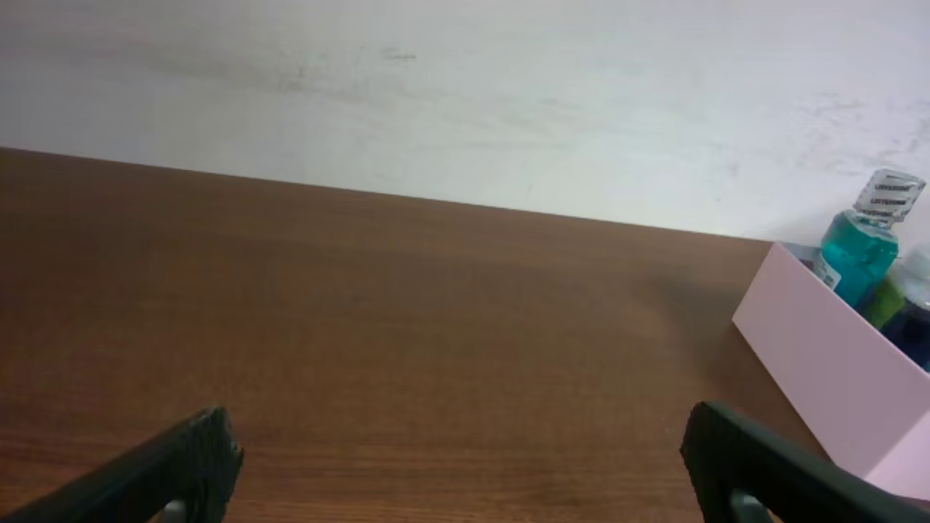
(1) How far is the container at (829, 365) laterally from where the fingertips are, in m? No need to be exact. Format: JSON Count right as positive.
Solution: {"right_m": 0.27}
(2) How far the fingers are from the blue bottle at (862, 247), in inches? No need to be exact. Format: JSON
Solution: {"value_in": 16}
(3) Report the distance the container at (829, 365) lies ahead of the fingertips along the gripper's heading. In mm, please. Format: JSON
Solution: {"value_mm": 210}
